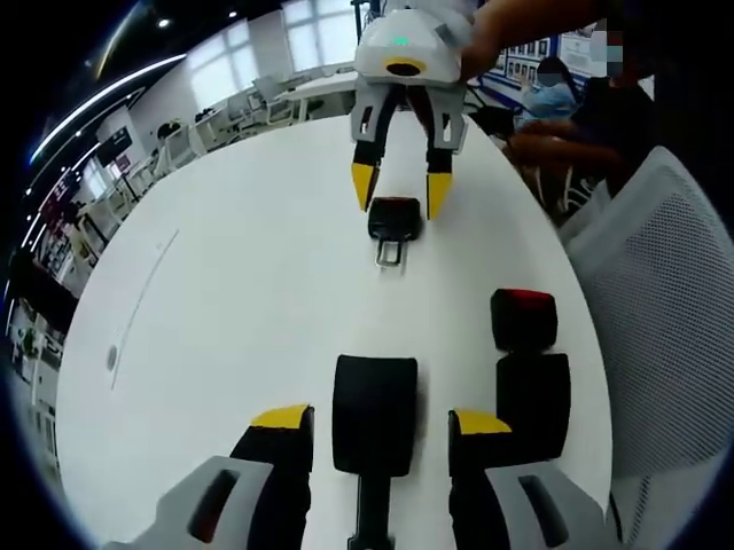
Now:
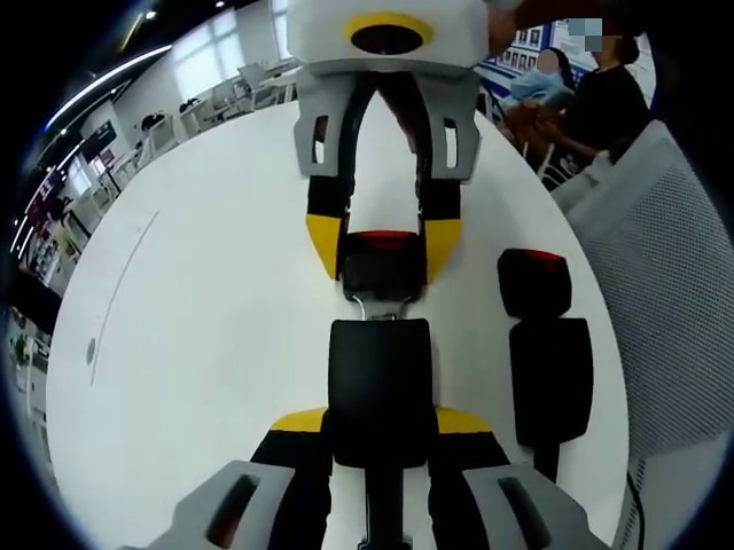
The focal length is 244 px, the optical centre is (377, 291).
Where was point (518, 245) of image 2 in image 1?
[510, 282]
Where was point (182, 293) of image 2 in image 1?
[206, 310]
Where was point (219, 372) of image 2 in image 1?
[239, 384]
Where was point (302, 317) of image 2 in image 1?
[314, 342]
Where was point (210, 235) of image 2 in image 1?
[231, 257]
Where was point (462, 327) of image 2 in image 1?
[454, 357]
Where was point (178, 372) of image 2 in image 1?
[200, 381]
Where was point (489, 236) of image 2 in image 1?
[487, 272]
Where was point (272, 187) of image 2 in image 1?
[290, 214]
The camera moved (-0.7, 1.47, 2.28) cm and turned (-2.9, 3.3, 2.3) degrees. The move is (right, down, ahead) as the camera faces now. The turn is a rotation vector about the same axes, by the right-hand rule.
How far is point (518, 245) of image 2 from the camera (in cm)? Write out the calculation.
In image 1: (510, 282)
Lens distortion: too large to triangulate
Depth by eye ≈ 18.4 cm
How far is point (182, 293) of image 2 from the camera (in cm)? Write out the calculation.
In image 1: (206, 310)
Lens distortion: too large to triangulate
Depth by eye ≈ 17.1 cm
